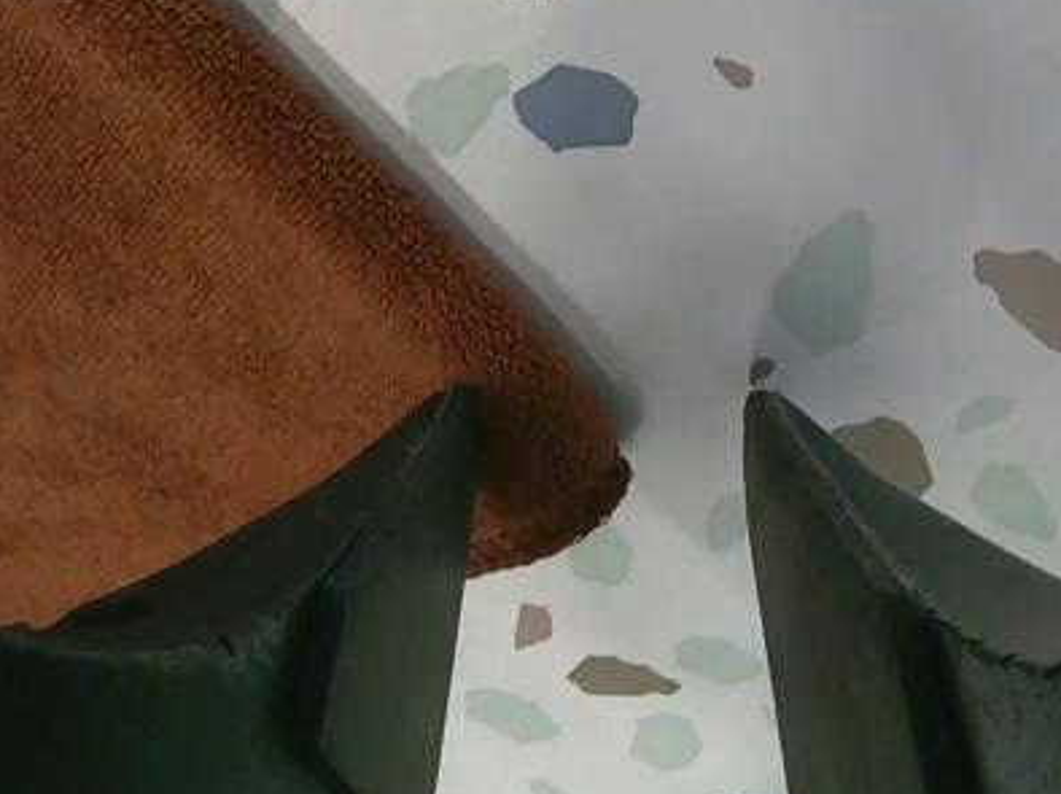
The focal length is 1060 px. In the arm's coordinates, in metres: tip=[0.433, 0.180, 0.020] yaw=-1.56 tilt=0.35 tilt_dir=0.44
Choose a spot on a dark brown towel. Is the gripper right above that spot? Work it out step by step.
Dark brown towel: pixel (84, 292)
Spot straight below the gripper: (615, 374)
Error right in the picture ~ -0.081 m
Error up in the picture ~ 0.009 m
Picture right, in the arm's axes = (cos(yaw), sin(yaw)) = (cos(-1.56), sin(-1.56)) = (0.011, -1.000)
Picture up, in the arm's axes = (-sin(yaw), cos(yaw)) = (1.000, 0.011)
Move = error right * picture right + error up * picture up = -0.081 * (0.011, -1.000) + 0.009 * (1.000, 0.011) = (0.008, 0.081) m
Target = tip + move = (0.433, 0.180) + (0.008, 0.081) = (0.441, 0.261) m
Length of the move = sqrt(0.008**2 + 0.081**2) = 0.081 m
Lined up (within 0.02 m)? 0.081 >= 0.02, so no
